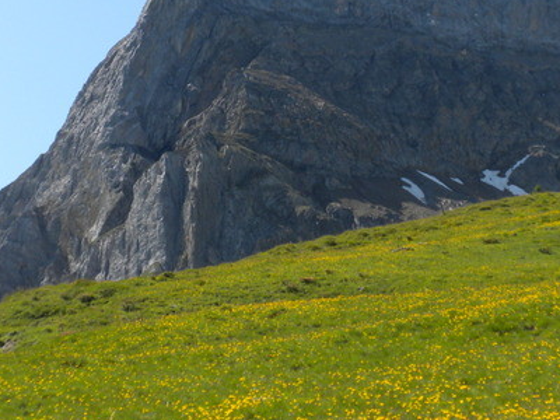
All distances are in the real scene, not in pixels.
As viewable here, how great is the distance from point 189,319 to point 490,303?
15.1 metres

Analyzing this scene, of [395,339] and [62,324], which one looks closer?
[395,339]

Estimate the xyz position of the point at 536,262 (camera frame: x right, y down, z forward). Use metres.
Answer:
(16.15, 3.29, 48.56)

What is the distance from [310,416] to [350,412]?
114 centimetres

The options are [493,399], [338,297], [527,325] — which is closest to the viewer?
[493,399]

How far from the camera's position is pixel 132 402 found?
2563 centimetres

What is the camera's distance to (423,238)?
67382 mm

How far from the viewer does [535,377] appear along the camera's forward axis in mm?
23596

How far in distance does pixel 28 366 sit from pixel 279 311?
39.9 feet

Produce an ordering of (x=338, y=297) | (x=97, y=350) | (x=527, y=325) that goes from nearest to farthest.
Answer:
(x=527, y=325) < (x=97, y=350) < (x=338, y=297)

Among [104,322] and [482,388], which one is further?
[104,322]

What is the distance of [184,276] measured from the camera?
5965cm

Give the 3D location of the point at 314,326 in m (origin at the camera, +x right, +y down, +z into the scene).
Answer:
(1.58, 5.38, 35.76)

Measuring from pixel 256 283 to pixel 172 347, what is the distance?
16123 millimetres

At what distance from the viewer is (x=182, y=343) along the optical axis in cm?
3520

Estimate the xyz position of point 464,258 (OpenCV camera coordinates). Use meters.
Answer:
(12.56, 3.28, 52.68)

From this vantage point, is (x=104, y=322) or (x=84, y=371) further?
(x=104, y=322)

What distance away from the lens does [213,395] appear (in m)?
25.5

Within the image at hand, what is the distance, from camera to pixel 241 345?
1290 inches

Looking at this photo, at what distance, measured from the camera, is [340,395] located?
23748 millimetres

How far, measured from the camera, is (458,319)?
3232cm

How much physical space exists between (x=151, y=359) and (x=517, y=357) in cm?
1485

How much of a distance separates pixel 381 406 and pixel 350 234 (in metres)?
53.6
